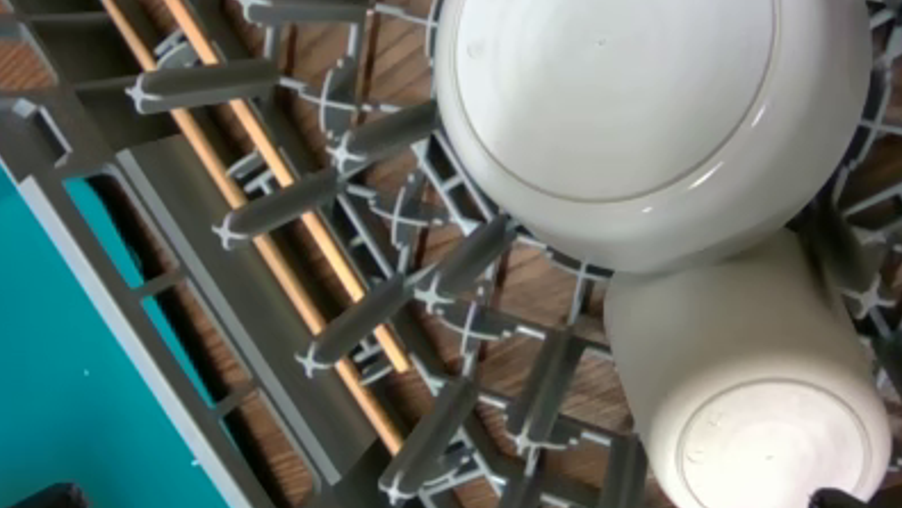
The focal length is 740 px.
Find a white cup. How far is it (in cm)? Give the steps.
Location: (759, 418)
Edge pixels: (636, 429), (863, 353)
Span in pixels = sqrt((863 - 636)^2 + (429 - 353)^2) = 239 px
True span ≈ 5.8 cm
Distance from the camera = focal length * true span / span in pixels = 740 * 5.8 / 239 = 18.0 cm
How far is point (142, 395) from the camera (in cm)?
40.4
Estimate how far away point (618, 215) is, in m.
0.174
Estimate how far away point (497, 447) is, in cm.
33.7
